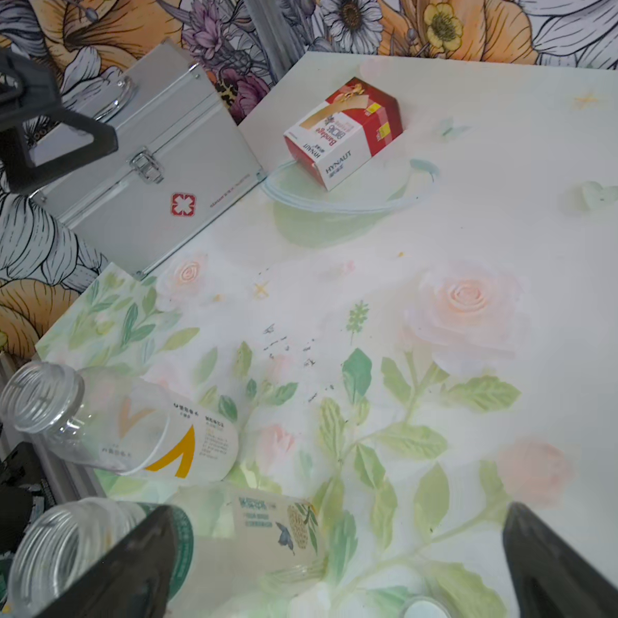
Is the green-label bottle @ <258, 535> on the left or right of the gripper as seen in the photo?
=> left
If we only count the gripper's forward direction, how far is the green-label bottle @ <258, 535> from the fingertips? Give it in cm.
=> about 6.8 cm
